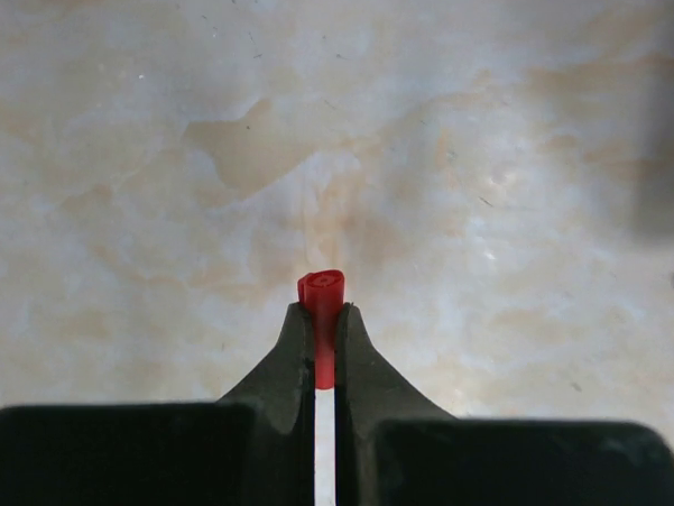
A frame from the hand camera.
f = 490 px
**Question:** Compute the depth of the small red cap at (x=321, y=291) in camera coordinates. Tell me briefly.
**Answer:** Approximately 13.5 centimeters.

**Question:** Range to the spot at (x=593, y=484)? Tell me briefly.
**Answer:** It's roughly 3.1 centimeters from the lens.

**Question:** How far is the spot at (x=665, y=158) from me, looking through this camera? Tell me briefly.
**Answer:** It's 17.1 centimeters away.

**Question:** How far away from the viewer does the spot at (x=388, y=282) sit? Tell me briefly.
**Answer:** 18.7 centimeters.

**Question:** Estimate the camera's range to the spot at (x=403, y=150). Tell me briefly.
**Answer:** I'd estimate 16.5 centimeters.

